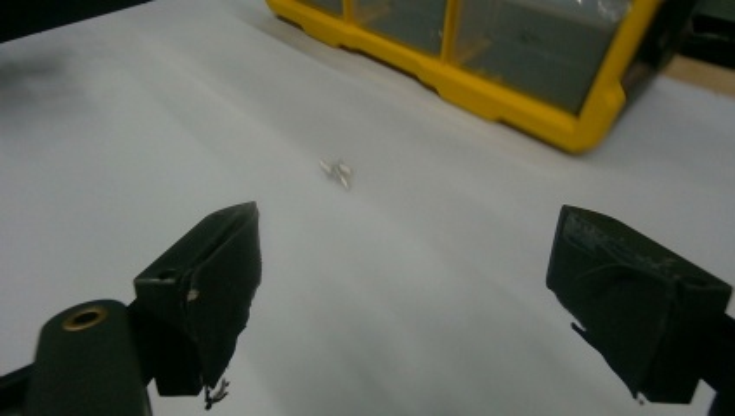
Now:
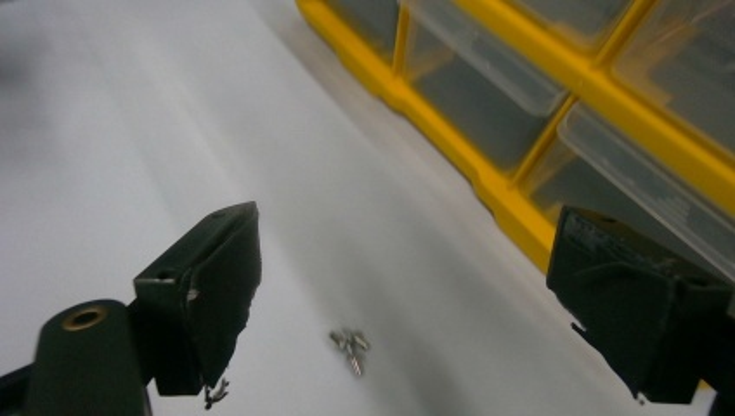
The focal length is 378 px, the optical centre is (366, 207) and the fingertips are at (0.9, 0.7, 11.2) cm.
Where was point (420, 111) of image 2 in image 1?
[370, 40]
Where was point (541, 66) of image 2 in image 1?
out of view
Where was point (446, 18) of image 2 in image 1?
out of view
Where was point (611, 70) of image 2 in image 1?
out of view
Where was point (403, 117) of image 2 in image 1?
[359, 54]
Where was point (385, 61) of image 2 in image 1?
[338, 18]
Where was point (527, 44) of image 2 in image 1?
out of view
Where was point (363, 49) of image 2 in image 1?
[320, 14]
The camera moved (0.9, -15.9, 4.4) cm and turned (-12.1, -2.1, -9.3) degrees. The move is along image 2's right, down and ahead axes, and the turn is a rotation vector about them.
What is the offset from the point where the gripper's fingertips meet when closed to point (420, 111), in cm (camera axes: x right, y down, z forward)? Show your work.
In image 1: (370, 40)
Lens distortion: small
With the camera's turn undone = (370, 40) rotated by (12.1, 2.1, 9.3) degrees = (423, -63)
Disparity in y = -63 − 111 = -174 px
Pixels from centre = -63 − 207 = -270 px
Depth = (focal length × move down − pixels from centre × move ahead) / disparity = (378 × (-15.9) − (-270) × 4.4) / (-174) = (-6010.2 − (-1188)) / (-174) = -4822.2 / (-174) = 27.7 cm
Right of the camera = (x − centre x) × depth / focal length = (420 − 366) × 27.7 / 378 = 4.0 cm
Down from the camera = (y − centre y) × depth / focal length = (111 − 207) × 27.7 / 378 = -7.0 cm
Offset = (right, down, depth) − fingertips = (4.0, -7.0, 27.7) − (0.9, 0.7, 11.2) = (3.1, -7.7, 16.5) cm
Would closing now pinch that exact spot? no
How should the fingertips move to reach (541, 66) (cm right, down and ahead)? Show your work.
In image 1: out of view, so can't triangulate
Estimated depth ≈ 17.5 cm
Right of the camera = (x − centre x) × depth / focal length = (541 − 366) × 17.5 / 378 = 8.1 cm
Down from the camera = (y − centre y) × depth / focal length = (66 − 207) × 17.5 / 378 = -6.5 cm
Offset = (right, down, depth) − fingertips = (8.1, -6.5, 17.5) − (0.9, 0.7, 11.2) = (7.2, -7.2, 6.3) cm
Would closing now pinch that exact spot? no
